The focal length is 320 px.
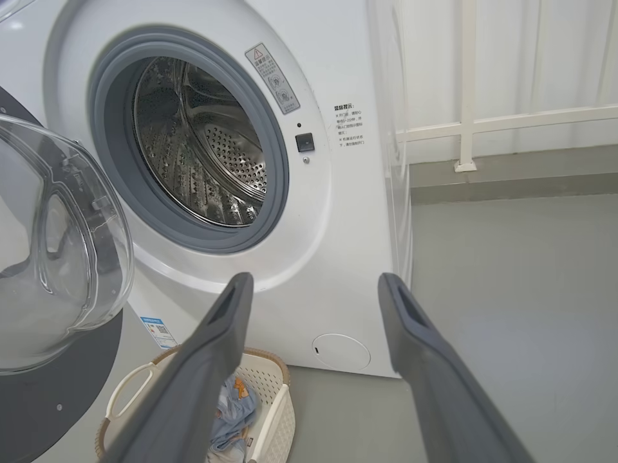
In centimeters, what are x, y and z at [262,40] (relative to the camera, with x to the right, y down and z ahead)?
(-4.9, -20.3, 33.4)

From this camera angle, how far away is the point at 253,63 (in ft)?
1.147

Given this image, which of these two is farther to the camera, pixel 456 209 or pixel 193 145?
pixel 456 209

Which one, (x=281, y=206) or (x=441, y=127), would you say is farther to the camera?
(x=441, y=127)

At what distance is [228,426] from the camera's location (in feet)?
1.577

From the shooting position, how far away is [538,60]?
2.874 feet

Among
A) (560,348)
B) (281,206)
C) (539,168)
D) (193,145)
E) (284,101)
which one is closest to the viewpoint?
(284,101)

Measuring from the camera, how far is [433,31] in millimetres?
924

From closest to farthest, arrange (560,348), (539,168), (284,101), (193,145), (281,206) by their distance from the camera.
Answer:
(284,101) → (281,206) → (560,348) → (193,145) → (539,168)

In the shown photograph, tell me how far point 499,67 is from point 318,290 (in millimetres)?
919

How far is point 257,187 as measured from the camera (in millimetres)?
773

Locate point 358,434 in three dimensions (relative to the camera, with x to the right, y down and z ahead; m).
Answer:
(0.079, 0.323, 0.501)

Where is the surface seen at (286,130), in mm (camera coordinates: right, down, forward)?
(-27, -121, 381)

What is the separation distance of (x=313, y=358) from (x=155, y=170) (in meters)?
0.442

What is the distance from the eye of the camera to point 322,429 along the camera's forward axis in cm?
51.8

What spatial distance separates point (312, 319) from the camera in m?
0.519

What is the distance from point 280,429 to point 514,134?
3.796 ft

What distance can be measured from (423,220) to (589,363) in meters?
0.578

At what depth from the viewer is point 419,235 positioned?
37.93 inches

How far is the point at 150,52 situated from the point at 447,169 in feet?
3.298

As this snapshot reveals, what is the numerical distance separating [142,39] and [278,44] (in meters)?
0.175

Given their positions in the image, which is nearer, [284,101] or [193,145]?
[284,101]

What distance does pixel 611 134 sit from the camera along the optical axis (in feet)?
3.283
